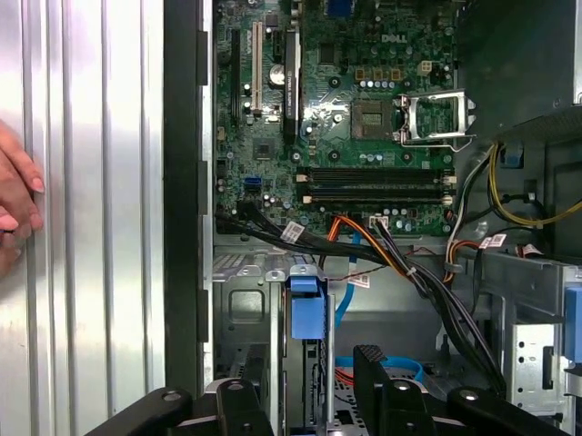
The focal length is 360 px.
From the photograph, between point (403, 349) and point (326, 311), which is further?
point (403, 349)

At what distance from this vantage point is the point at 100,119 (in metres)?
0.377

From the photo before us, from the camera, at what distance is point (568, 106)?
0.238m

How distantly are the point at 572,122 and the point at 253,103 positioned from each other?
26.7cm

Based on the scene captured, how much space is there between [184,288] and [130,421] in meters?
0.119

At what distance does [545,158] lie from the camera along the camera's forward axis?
0.391 meters

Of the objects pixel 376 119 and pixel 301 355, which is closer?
pixel 301 355

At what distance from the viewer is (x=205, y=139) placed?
21.4cm

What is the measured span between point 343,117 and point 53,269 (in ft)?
1.125

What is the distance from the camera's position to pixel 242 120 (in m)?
0.363

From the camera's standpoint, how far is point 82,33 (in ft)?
1.225

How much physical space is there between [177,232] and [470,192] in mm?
316

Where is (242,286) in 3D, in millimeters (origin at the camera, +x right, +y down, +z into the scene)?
(-49, 68, 380)

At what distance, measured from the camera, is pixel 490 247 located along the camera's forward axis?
307 millimetres

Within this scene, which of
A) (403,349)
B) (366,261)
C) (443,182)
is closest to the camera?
(366,261)

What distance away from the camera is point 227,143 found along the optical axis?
363 mm

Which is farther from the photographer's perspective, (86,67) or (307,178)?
(86,67)

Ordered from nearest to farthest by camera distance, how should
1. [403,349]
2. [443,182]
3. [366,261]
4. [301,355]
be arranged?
[301,355] < [366,261] < [443,182] < [403,349]

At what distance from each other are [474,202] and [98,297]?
413 millimetres

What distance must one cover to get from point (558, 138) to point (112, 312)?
0.477 meters

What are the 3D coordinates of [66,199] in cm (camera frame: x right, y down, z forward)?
(-23.4, -2.4, 37.7)

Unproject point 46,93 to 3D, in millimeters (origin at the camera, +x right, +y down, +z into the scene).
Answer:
(-253, -135, 373)

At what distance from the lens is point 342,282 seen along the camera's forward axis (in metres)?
0.378
